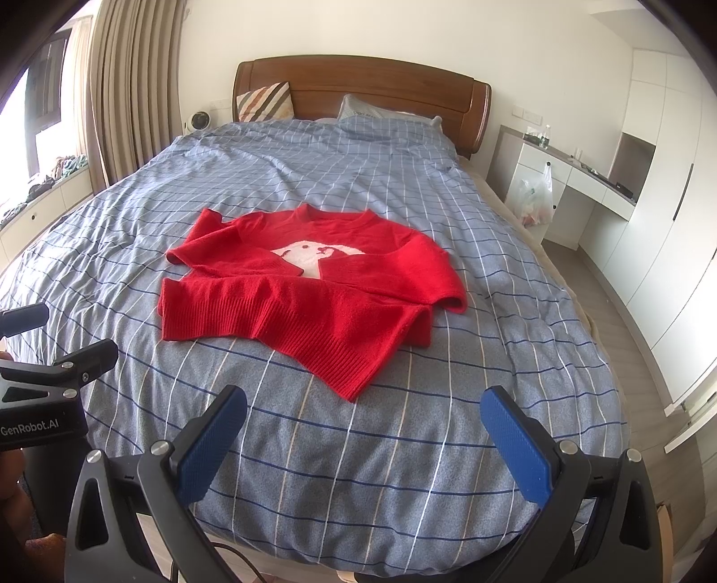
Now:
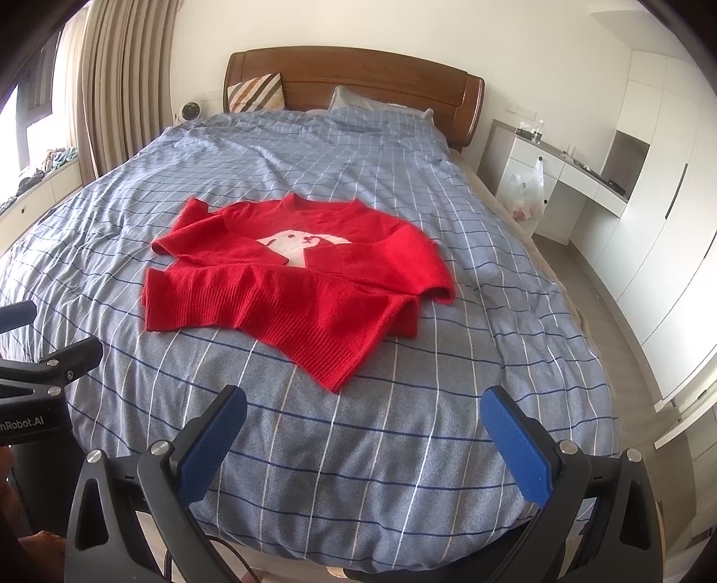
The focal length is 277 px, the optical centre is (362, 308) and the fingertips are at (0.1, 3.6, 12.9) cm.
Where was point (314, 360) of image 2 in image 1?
[331, 370]
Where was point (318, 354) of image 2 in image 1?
[335, 364]
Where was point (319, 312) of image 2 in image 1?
[335, 323]
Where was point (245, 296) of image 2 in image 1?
[262, 307]
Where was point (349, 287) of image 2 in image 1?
[363, 298]
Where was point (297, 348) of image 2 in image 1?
[314, 358]
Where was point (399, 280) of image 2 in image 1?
[411, 290]
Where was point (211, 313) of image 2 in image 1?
[228, 323]
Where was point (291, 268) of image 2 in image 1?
[306, 279]
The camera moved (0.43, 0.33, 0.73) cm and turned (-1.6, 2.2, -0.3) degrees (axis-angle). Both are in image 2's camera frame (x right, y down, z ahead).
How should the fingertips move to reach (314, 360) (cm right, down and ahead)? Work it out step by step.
Match in image 1: (331, 370)
Lens distortion: small
With the camera's turn undone = (331, 370) rotated by (1.6, -2.2, 0.3) degrees = (320, 362)
Shift in x = 320 - 314 = 6 px, too small to triangulate
Depth by eye ≈ 26.6 cm
Right of the camera = (x - centre x) * depth / focal length = (314 - 362) * 26.6 / 277 = -4.6 cm
Down from the camera = (y - centre y) * depth / focal length = (360 - 308) * 26.6 / 277 = 5.0 cm
From the fingertips = (right, down, depth) - fingertips = (-4.6, 5.0, 26.6) - (0.1, 3.6, 12.9) = (-4.7, 1.4, 13.7) cm
Is that point where the fingertips would close? no
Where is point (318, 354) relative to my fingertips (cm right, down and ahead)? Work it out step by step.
Match in image 1: (335, 364)
Lens distortion: small
With the camera's turn undone = (335, 364) rotated by (1.6, -2.2, 0.3) degrees = (324, 356)
Shift in x = 324 - 318 = 6 px, too small to triangulate
Depth by eye ≈ 27.1 cm
Right of the camera = (x - centre x) * depth / focal length = (318 - 362) * 27.1 / 277 = -4.3 cm
Down from the camera = (y - centre y) * depth / focal length = (354 - 308) * 27.1 / 277 = 4.5 cm
From the fingertips = (right, down, depth) - fingertips = (-4.3, 4.5, 27.1) - (0.1, 3.6, 12.9) = (-4.4, 0.9, 14.2) cm
Is that point where the fingertips would close? no
